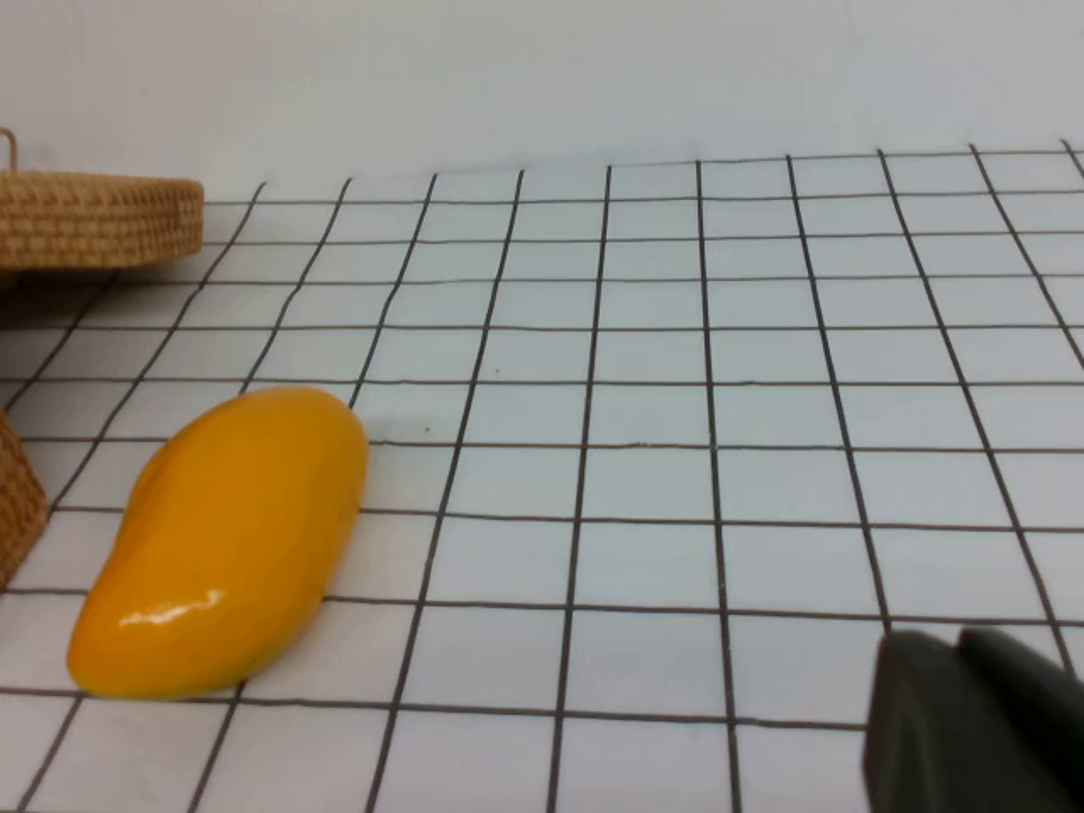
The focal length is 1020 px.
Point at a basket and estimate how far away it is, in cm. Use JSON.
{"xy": [61, 219], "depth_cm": 39.8}
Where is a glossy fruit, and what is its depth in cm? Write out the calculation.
Pixel: (243, 507)
Endpoints: (163, 697), (293, 388)
Apparent size = sqrt((293 - 163)^2 + (697 - 388)^2) = 335 px
Real size: about 11.4 cm
Distance from the camera = focal length * real size / apparent size = 1020 * 11.4 / 335 = 34.7 cm
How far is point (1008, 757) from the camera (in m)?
0.088
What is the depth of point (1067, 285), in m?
0.465
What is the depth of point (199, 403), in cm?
43.5
